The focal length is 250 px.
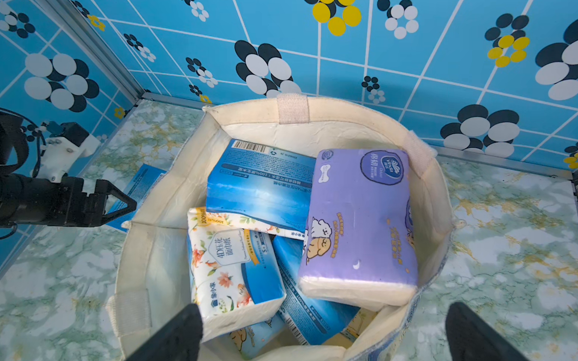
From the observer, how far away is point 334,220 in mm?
226

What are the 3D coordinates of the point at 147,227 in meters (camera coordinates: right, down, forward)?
(-0.151, 0.047, 0.295)

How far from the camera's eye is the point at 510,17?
33.0cm

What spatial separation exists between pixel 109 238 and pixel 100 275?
2.78 inches

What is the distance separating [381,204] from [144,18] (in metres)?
0.649

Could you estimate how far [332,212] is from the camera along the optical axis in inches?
9.10

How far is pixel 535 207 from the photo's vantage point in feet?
1.502

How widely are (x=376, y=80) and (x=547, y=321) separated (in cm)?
49.6

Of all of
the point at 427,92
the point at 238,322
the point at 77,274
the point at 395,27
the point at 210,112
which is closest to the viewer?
the point at 238,322

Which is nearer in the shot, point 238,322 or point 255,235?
point 238,322

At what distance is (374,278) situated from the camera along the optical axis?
0.639ft

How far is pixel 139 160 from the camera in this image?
66.5 centimetres

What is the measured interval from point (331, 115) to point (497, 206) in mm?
430

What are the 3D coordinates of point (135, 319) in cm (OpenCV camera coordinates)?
(-14.7, 12.7, 26.9)

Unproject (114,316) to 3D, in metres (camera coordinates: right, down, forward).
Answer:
(-0.162, 0.119, 0.261)

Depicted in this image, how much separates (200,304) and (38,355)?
0.452 metres

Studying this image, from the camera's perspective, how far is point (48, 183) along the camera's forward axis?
1.289 feet

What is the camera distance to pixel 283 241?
32.1cm

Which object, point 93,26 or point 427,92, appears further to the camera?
point 93,26

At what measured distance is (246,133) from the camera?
0.333 metres

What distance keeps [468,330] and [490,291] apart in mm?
474

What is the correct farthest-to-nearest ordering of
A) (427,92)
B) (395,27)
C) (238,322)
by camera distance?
(427,92) > (395,27) > (238,322)

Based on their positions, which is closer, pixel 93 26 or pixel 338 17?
pixel 338 17
